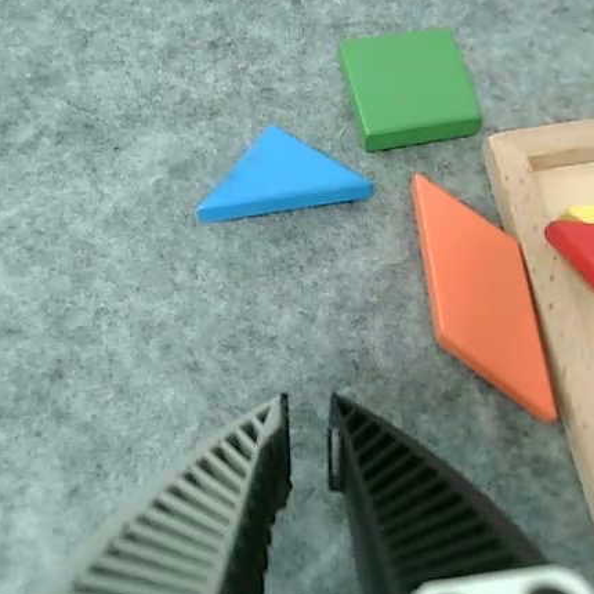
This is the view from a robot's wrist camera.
- Teleop here, how wide is the green square at 410,87 so I can set the jaws?
- About 35 millimetres
- Estimate depth: the square wooden tray at 569,384.
- About 146 millimetres
- How far away from the viewer does the blue triangle at 282,177 sit?
- About 164 millimetres
- How far does the camera sit from the green square at 410,87?
- About 175 millimetres
